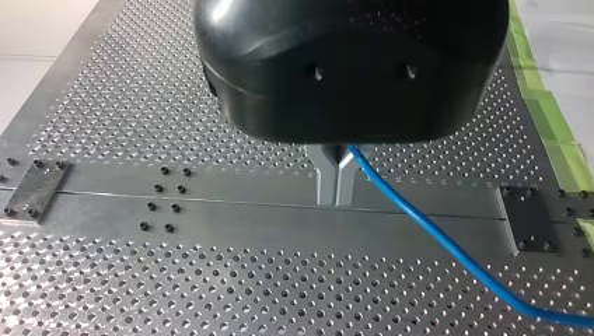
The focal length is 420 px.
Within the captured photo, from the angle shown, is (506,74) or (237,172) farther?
(506,74)

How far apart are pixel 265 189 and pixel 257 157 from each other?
60mm

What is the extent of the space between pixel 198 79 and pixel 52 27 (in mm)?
341

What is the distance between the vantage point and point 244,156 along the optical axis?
599 mm

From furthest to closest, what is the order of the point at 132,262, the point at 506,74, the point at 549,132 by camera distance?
1. the point at 506,74
2. the point at 549,132
3. the point at 132,262

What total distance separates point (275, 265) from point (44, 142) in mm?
389

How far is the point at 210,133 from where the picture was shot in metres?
0.626

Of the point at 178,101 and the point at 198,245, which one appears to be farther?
the point at 178,101

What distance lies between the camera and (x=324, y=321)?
449 millimetres

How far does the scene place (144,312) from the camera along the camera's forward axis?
45.2 centimetres

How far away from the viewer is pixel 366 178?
57.6 centimetres

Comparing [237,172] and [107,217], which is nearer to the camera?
[107,217]

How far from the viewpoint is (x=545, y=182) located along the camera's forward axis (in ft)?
1.886

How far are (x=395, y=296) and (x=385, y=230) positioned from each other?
0.281 feet

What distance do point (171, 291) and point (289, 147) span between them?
254mm

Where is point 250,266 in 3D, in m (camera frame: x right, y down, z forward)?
(-0.060, 0.098, 0.489)

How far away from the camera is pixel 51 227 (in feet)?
1.701

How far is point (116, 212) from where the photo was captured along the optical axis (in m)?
0.534

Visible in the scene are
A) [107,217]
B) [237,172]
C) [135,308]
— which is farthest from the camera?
[237,172]

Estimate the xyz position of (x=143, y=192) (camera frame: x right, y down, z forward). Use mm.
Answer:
(-206, 15, 555)

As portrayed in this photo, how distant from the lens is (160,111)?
2.153ft

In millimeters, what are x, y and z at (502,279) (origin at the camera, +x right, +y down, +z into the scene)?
(227, 111, 485)

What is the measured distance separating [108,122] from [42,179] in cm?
12.7
